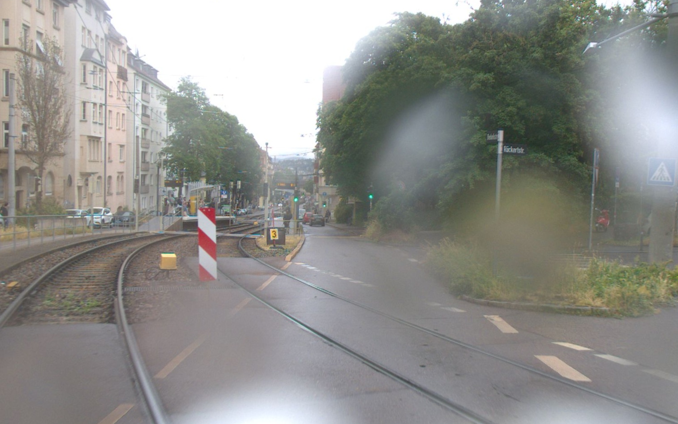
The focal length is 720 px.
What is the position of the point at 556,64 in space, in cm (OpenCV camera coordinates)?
(946, -611, 3129)

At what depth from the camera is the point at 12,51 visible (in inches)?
1948

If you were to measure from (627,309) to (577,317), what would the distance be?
2.88 ft

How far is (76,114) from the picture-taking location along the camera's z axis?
65.4 metres

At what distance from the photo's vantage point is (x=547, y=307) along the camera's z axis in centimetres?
1123

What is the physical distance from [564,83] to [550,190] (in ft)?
20.2

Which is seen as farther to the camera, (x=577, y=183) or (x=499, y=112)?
(x=577, y=183)

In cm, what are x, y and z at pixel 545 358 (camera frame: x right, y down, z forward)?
(210, 142, 731)

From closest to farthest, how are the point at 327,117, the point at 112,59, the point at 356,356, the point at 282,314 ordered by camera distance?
the point at 356,356 → the point at 282,314 → the point at 327,117 → the point at 112,59

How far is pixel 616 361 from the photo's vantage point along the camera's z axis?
7387 mm

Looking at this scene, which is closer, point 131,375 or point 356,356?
point 131,375

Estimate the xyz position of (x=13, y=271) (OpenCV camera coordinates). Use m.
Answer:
(-6.75, 1.17, 15.12)

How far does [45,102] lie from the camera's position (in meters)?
46.5

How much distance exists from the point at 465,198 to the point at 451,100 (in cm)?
867

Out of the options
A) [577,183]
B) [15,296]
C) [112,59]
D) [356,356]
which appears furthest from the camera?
[112,59]

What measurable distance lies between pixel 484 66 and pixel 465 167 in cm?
414

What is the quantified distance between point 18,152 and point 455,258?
42.8 m

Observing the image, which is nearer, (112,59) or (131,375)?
(131,375)

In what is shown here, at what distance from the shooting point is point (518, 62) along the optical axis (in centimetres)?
3023

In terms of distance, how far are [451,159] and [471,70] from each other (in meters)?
3.55

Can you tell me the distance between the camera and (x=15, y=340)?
24.1ft

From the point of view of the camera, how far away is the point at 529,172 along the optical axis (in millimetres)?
30011

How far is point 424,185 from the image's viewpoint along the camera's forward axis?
3511cm
